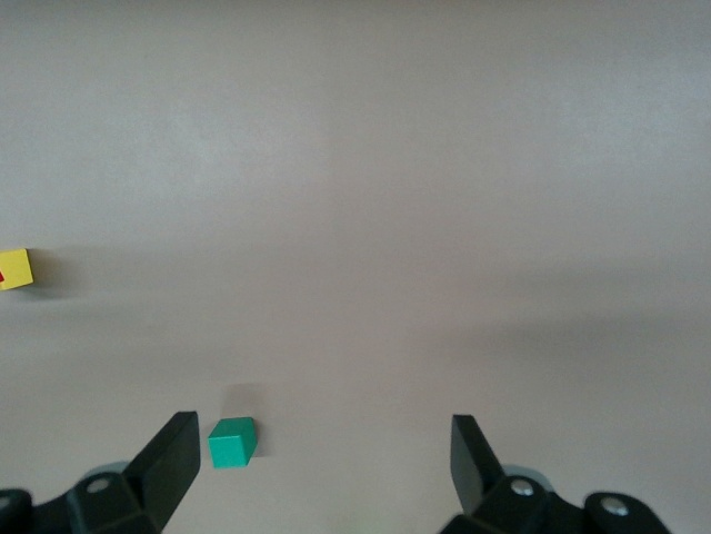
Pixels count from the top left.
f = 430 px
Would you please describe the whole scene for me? The photo shows a plain, light grey surface with soft shadows, and most of it is empty. A small teal cube sits near the lower left, and a yellow block with a bit of red on it is partly cut off at the left edge. Two black gripper fingers reach in from the bottom corners.
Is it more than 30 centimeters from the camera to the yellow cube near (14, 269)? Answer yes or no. Yes
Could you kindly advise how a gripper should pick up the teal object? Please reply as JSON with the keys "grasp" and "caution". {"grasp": "Centre the open fingers around it, then close them gently on two opposite flat sides.", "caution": "Avoid gripping it by a corner or edge, as it could twist or slip."}
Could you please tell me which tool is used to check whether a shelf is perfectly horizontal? A spirit level.
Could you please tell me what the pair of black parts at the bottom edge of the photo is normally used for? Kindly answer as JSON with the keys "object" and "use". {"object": "gripper fingers", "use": "grasping, holding and releasing objects"}
